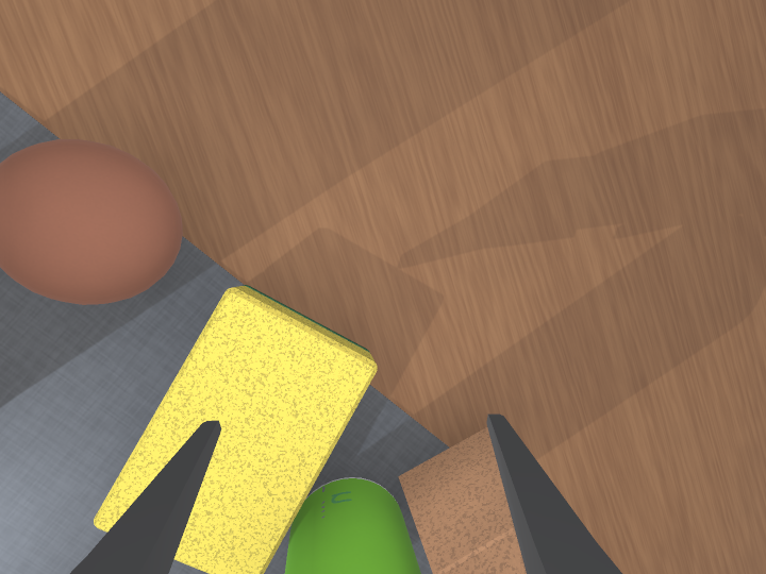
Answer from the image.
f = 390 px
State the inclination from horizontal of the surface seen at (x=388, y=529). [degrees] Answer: ~90 deg.
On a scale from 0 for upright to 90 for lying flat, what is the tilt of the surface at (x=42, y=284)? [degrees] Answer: ~40 deg.
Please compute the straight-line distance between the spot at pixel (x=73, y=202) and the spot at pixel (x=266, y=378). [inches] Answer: ~3.3 inches.
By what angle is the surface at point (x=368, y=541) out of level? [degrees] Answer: ~90 deg.
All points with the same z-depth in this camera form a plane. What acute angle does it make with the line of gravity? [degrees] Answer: ~81 deg.
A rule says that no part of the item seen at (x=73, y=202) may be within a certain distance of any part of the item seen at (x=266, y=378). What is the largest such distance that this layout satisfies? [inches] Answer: ~0.9 inches.
